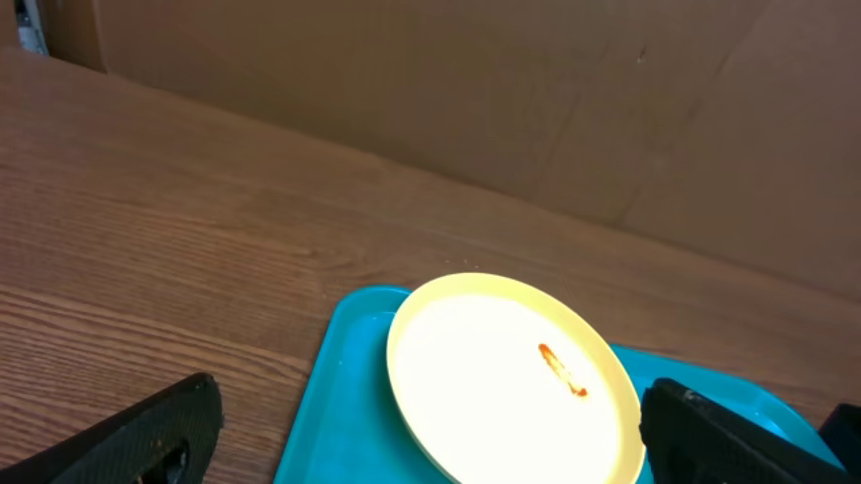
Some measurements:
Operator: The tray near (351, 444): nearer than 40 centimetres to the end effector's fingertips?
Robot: yes
